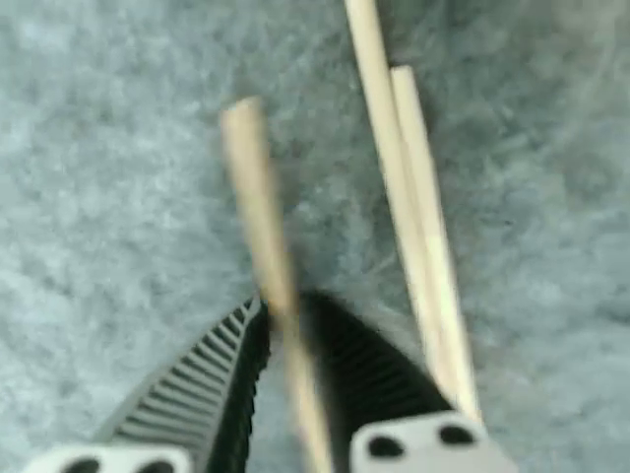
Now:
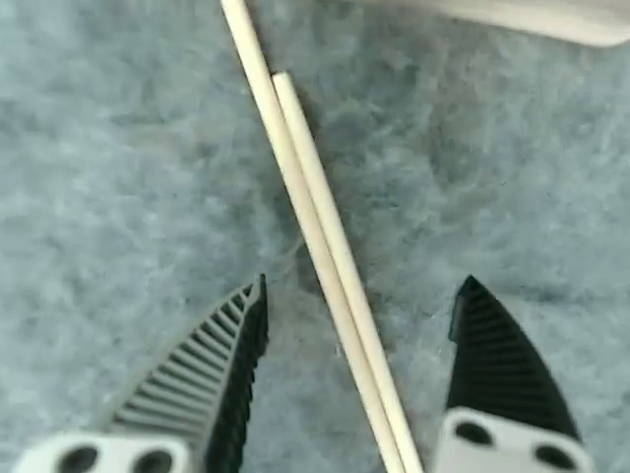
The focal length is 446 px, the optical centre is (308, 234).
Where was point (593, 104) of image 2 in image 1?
out of view
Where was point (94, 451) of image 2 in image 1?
on the gripper
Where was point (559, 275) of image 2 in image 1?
out of view
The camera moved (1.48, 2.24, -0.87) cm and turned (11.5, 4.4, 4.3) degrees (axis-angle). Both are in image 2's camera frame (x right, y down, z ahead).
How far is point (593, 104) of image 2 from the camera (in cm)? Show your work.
Same point in image 1: out of view, so can't triangulate
Depth by eye ≈ 10.3 cm
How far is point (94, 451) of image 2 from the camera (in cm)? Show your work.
Same point in image 1: it moves with the camera, so can't triangulate
Depth by eye ≈ 7.2 cm
